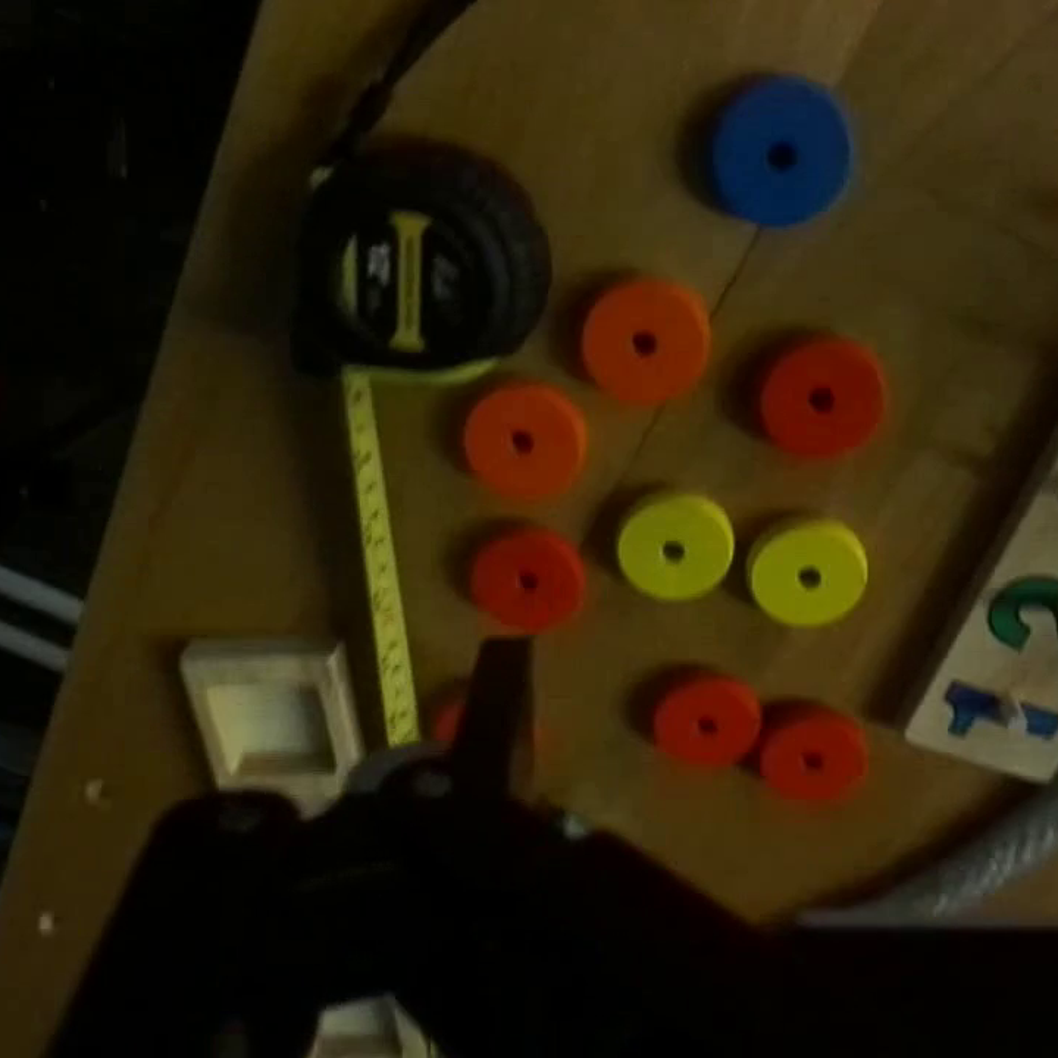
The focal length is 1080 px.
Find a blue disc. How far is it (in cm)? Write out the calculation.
Position in the image: (778, 141)
Edge pixels: (710, 144), (849, 157)
Size in pixels = √((849 - 710)² + (157 - 144)²) = 140 px
True size ≈ 3.6 cm
Depth = focal length × true size / size in pixels = 1080 × 3.6 / 140 = 27.8 cm
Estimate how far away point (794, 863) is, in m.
0.408
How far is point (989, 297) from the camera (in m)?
0.302
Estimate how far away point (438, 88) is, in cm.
28.7
